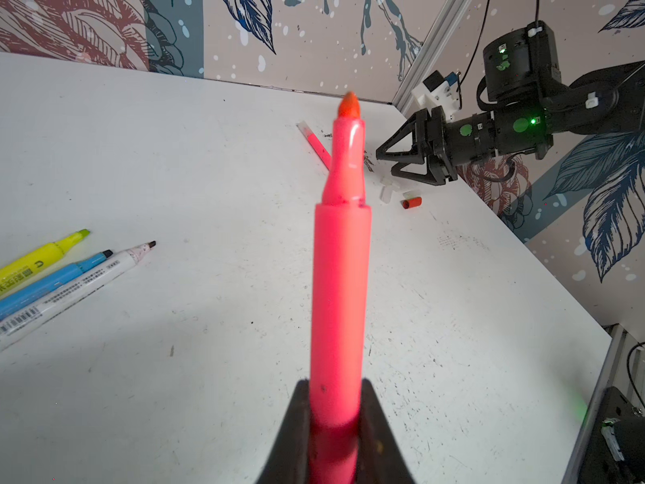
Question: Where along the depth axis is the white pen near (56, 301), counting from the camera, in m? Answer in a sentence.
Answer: The estimated depth of the white pen near (56, 301) from the camera is 0.208 m.

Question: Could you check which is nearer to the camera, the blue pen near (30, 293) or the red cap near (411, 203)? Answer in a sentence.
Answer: Of the blue pen near (30, 293) and the red cap near (411, 203), the shallower in depth is the blue pen.

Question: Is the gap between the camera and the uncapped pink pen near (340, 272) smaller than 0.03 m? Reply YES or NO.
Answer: NO

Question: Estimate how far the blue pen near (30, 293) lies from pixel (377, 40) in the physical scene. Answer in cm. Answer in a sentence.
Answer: The distance separating pixel (377, 40) and the blue pen near (30, 293) is roughly 74.8 cm.

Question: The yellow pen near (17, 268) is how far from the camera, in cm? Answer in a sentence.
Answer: In this image, the depth of the yellow pen near (17, 268) is roughly 21.4 cm.

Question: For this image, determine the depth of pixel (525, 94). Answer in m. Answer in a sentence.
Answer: The z-distance from the camera to pixel (525, 94) is 0.313 m.

